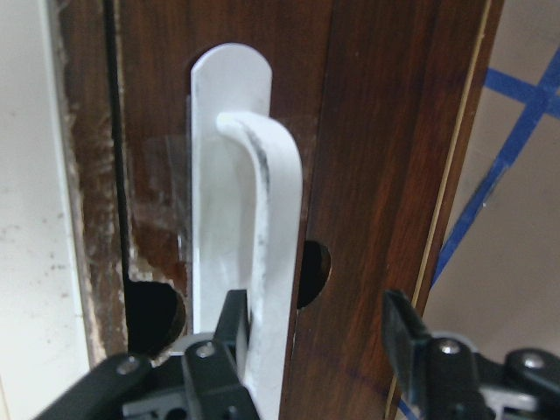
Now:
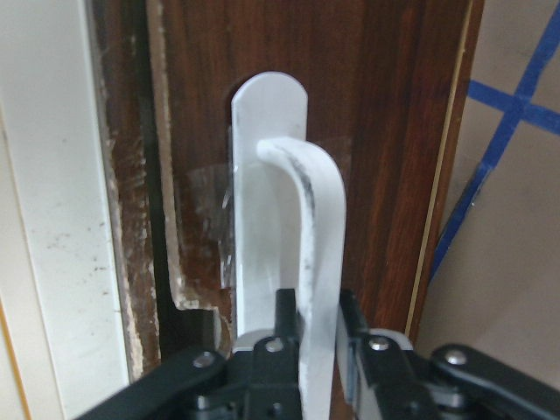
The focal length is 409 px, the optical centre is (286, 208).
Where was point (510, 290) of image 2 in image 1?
[520, 301]
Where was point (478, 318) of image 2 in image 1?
[483, 328]
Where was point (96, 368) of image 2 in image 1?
[54, 380]
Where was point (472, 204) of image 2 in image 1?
[484, 205]
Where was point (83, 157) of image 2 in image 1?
[36, 134]
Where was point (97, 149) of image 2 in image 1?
[54, 125]
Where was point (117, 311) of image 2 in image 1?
[79, 315]
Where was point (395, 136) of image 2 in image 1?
[403, 128]
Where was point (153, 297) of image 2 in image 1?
[121, 302]
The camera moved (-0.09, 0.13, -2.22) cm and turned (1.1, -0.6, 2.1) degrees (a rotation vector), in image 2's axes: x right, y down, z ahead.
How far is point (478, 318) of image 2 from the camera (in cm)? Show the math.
Match in image 1: (483, 328)
Lens distortion: small
Without the rotation = (483, 328) rotated by (-1.1, 0.6, -2.1) degrees = (494, 330)
Shift in x = 494 − 478 = 16 px
Pixels from centre = 494 − 286 = 208 px
Depth = (focal length × move right − pixels from centre × move ahead) ÷ shift = (409 × (-0.09) − 208 × (-2.22)) ÷ 16 = (-36.81 − (-461.76)) ÷ 16 = 424.95 ÷ 16 = 26.6 cm
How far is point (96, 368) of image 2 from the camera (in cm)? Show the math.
Match in image 1: (54, 380)
Lens distortion: small
Without the rotation = (54, 380) rotated by (-1.1, 0.6, -2.1) degrees = (64, 397)
Shift in x = 64 − 96 = -32 px
Pixels from centre = 64 − 286 = -222 px
Depth = (focal length × move right − pixels from centre × move ahead) ÷ shift = (409 × (-0.09) − (-222) × (-2.22)) ÷ (-32) = (-36.81 − 492.84) ÷ (-32) = -529.65 ÷ (-32) = 16.6 cm
